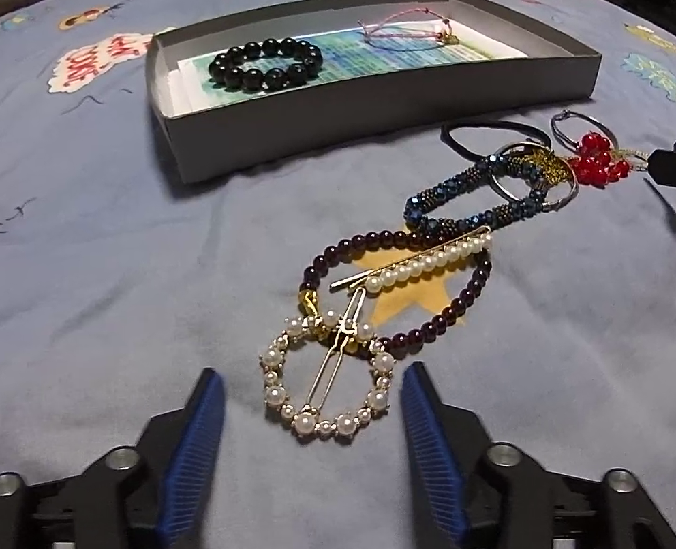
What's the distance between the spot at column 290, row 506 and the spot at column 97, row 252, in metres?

About 0.123 m

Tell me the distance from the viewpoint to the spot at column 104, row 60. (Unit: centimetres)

About 31.8 cm

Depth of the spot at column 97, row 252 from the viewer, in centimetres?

About 15.1 cm

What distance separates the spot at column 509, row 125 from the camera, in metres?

About 0.215 m

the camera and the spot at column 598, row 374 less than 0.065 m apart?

No

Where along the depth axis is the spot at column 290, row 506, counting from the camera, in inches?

About 3.9 in

